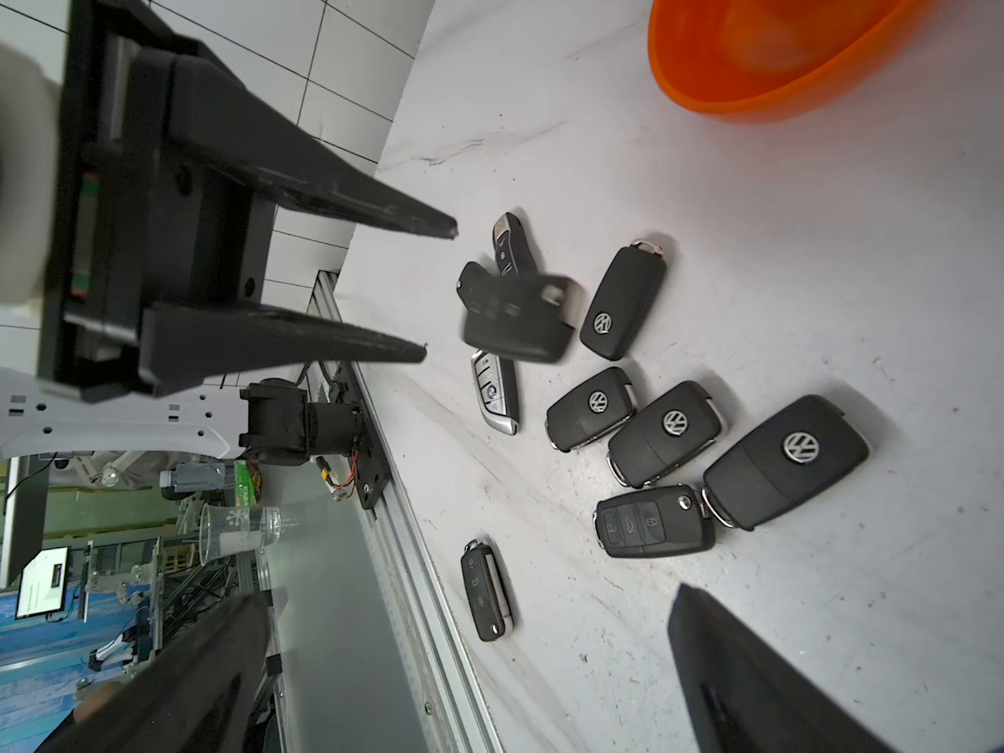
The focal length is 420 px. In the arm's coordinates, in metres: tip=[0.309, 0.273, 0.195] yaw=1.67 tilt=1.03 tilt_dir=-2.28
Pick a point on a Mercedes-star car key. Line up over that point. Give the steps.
Mercedes-star car key: pixel (653, 521)
Spot straight below the gripper: (739, 537)
Gap right in the image ≈ -0.037 m
Gap up in the image ≈ 0.005 m
Image right, in the arm's axes = (cos(yaw), sin(yaw)) = (cos(1.67), sin(1.67)) = (-0.099, 0.995)
Image up, in the arm's axes = (-sin(yaw), cos(yaw)) = (-0.995, -0.099)
Move = gap right × image right + gap up × image up = -0.037 × (-0.099, 0.995) + 0.005 × (-0.995, -0.099) = (-0.001, -0.037) m
New position = tip + move = (0.309, 0.273) + (-0.001, -0.037) = (0.308, 0.236) m
Length of the move = √((-0.001)² + (-0.037)²) = 0.037 m
Lined up to begin with (within 0.02 m)? 0.037 ≥ 0.02, so no
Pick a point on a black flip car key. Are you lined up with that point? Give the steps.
Black flip car key: pixel (482, 576)
Spot straight below the gripper: (739, 537)
Gap right in the image ≈ -0.184 m
Gap up in the image ≈ -0.048 m
Image right, in the arm's axes = (cos(yaw), sin(yaw)) = (cos(1.67), sin(1.67)) = (-0.099, 0.995)
Image up, in the arm's axes = (-sin(yaw), cos(yaw)) = (-0.995, -0.099)
Move = gap right × image right + gap up × image up = -0.184 × (-0.099, 0.995) + (-0.048) × (-0.995, -0.099) = (0.066, -0.178) m
New position = tip + move = (0.309, 0.273) + (0.066, -0.178) = (0.375, 0.095) m
Length of the move = √(0.066² + (-0.178)²) = 0.190 m
Lined up (within 0.02 m)? 0.190 ≥ 0.02, so no
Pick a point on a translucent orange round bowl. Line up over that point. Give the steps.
Translucent orange round bowl: pixel (745, 58)
Spot straight below the gripper: (739, 537)
Gap right in the image ≈ 0.036 m
Gap up in the image ≈ 0.221 m
Image right, in the arm's axes = (cos(yaw), sin(yaw)) = (cos(1.67), sin(1.67)) = (-0.099, 0.995)
Image up, in the arm's axes = (-sin(yaw), cos(yaw)) = (-0.995, -0.099)
Move = gap right × image right + gap up × image up = 0.036 × (-0.099, 0.995) + 0.221 × (-0.995, -0.099) = (-0.223, 0.014) m
New position = tip + move = (0.309, 0.273) + (-0.223, 0.014) = (0.086, 0.287) m
Length of the move = √((-0.223)² + 0.014²) = 0.223 m
Lined up to begin with (within 0.02 m)? 0.223 ≥ 0.02, so no
